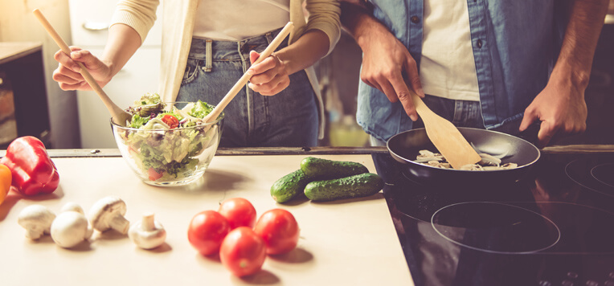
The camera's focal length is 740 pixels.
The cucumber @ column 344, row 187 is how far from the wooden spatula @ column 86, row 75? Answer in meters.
About 0.466 m

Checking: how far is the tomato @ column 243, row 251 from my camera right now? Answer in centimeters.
About 98.3 cm

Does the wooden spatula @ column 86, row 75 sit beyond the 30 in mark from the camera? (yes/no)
Yes

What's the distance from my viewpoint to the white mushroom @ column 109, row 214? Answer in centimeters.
About 108.9 cm

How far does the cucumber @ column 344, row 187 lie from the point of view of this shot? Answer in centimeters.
About 121.1 cm

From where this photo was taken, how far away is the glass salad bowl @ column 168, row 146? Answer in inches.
About 46.9 in

